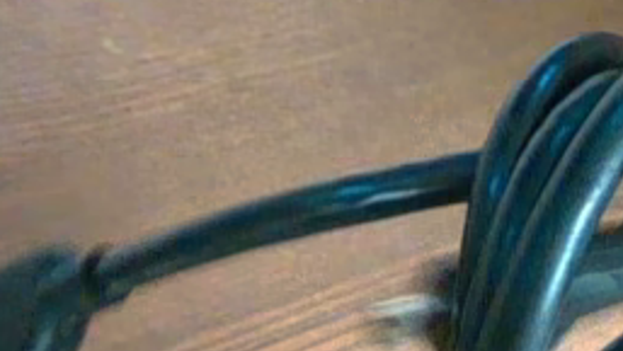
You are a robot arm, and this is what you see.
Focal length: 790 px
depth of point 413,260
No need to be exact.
48 cm.
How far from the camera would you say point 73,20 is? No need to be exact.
51 cm.
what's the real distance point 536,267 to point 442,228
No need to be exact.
43 cm.
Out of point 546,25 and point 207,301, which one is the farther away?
Point 546,25.
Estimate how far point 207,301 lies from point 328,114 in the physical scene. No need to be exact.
14 cm.
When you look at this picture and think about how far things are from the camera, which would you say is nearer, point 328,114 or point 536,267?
Point 536,267.
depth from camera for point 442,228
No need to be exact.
49 cm.
